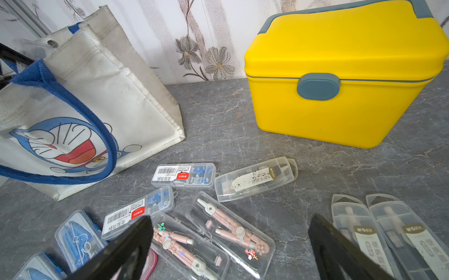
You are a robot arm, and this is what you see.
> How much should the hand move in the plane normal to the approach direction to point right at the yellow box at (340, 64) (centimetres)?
right: 12.3 cm, then up: 7.6 cm
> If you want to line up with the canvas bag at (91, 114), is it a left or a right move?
left
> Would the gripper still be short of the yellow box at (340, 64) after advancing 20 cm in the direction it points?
no
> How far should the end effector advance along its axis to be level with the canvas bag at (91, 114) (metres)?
0.152 m
